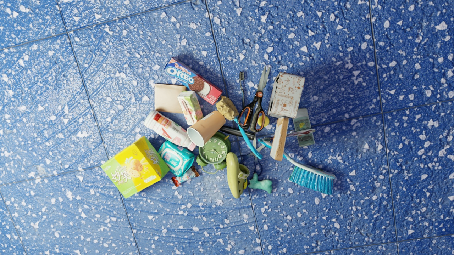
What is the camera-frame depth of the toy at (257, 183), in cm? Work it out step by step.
Edge pixels: (249, 180), (272, 187)
Real size across the line of sight ~ 8.8 cm
Apparent size = sqrt((272 - 249)**2 + (187 - 180)**2) = 24 px
Focal length ~ 330 px
Distance = focal length * real size / apparent size = 330 * 8.8 / 24 = 121.0 cm
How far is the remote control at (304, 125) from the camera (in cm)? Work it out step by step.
Edge pixels: (298, 109), (307, 145)
Real size across the line of sight ~ 13.2 cm
Apparent size = sqrt((307 - 298)**2 + (145 - 109)**2) = 37 px
Distance = focal length * real size / apparent size = 330 * 13.2 / 37 = 117.7 cm
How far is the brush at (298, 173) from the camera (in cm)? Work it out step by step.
Edge pixels: (258, 139), (335, 178)
Real size across the line of sight ~ 30.3 cm
Apparent size = sqrt((335 - 258)**2 + (178 - 139)**2) = 86 px
Distance = focal length * real size / apparent size = 330 * 30.3 / 86 = 116.3 cm
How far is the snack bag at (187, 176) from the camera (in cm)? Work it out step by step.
Edge pixels: (173, 183), (196, 170)
Real size across the line of sight ~ 9.8 cm
Apparent size = sqrt((196 - 173)**2 + (183 - 170)**2) = 26 px
Distance = focal length * real size / apparent size = 330 * 9.8 / 26 = 124.4 cm
